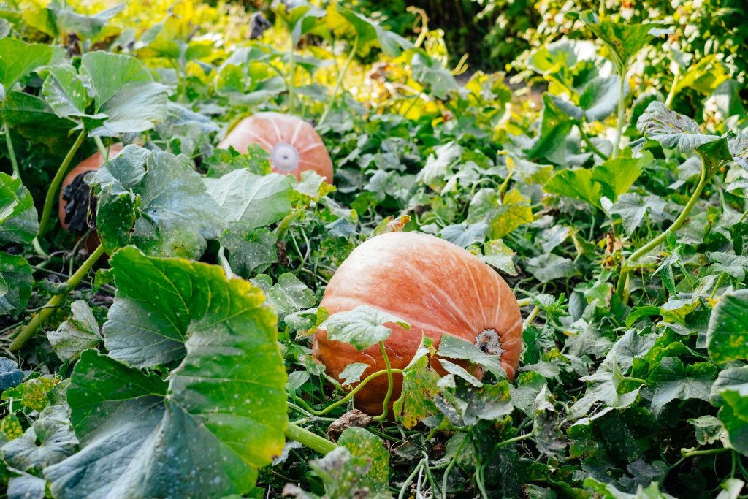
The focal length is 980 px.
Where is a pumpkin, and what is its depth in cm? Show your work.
Position in the image: (421, 304)
Endpoints: (316, 331), (514, 298)
Span in the image = sqrt((514 - 316)^2 + (331 - 298)^2) = 201 px
Physical span ≈ 33.0 cm
Distance = focal length * physical span / span in the image = 980 * 33.0 / 201 = 160.9 cm
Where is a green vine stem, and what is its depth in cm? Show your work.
Position in the image: (659, 238)
Endpoints: (616, 291), (705, 161)
Span in the image = sqrt((705 - 616)^2 + (291 - 161)^2) = 158 px
Physical span ≈ 28.3 cm
Distance = focal length * physical span / span in the image = 980 * 28.3 / 158 = 175.5 cm
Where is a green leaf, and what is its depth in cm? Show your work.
Position in the image: (153, 204)
Endpoints: (93, 177), (218, 235)
Span in the image = sqrt((218 - 93)^2 + (235 - 177)^2) = 138 px
Physical span ≈ 22.2 cm
Distance = focal length * physical span / span in the image = 980 * 22.2 / 138 = 157.7 cm
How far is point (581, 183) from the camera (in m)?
1.88
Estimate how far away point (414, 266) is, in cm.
162.5
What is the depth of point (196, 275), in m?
1.27
